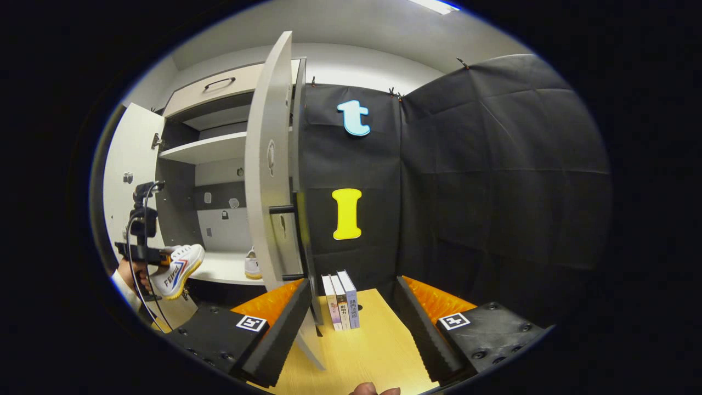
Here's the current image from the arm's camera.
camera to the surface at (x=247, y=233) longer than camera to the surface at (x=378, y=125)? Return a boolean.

false

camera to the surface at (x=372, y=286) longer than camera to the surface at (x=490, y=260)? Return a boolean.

true

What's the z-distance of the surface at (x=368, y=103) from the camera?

106.6 centimetres

